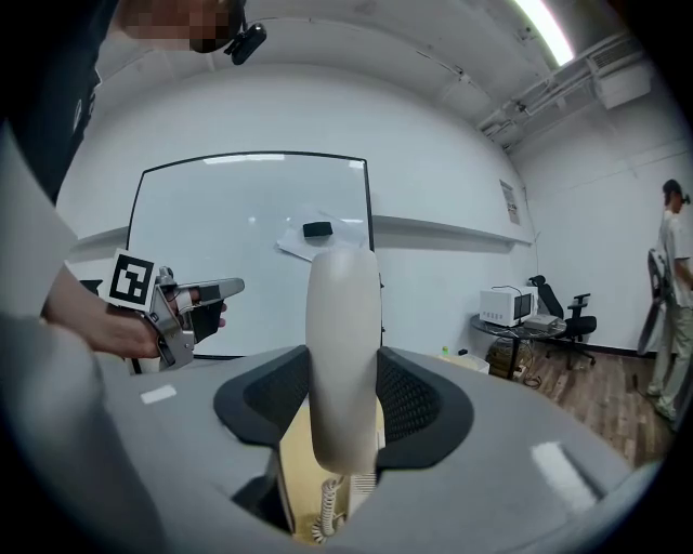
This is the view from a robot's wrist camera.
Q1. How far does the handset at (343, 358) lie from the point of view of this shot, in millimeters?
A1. Around 90 mm.

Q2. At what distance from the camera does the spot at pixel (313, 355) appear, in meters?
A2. Around 0.095 m.

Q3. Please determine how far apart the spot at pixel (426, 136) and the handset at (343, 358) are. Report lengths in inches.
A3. Around 71.8 in.

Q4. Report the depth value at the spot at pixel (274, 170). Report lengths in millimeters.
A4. Around 617 mm.

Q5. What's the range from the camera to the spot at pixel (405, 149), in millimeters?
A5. Around 1055 mm.

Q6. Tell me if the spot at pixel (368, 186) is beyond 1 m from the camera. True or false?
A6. False.

